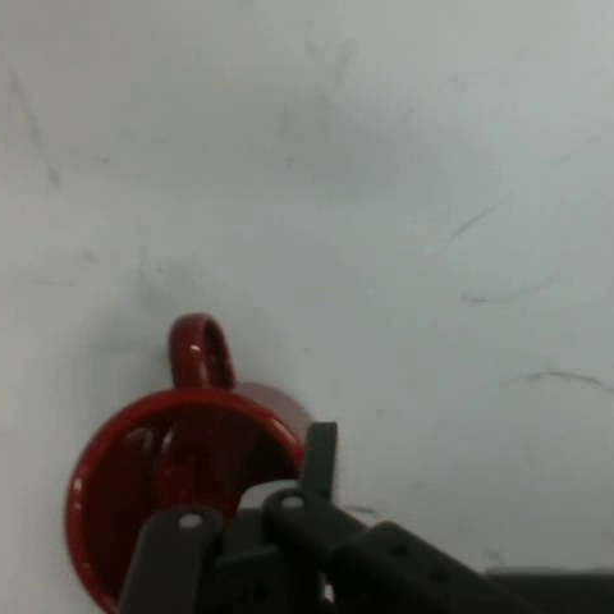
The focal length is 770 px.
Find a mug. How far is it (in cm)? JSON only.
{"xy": [198, 441], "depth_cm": 38.3}
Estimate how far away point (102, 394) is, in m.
0.389
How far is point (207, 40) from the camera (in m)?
0.385
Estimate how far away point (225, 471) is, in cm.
38.3
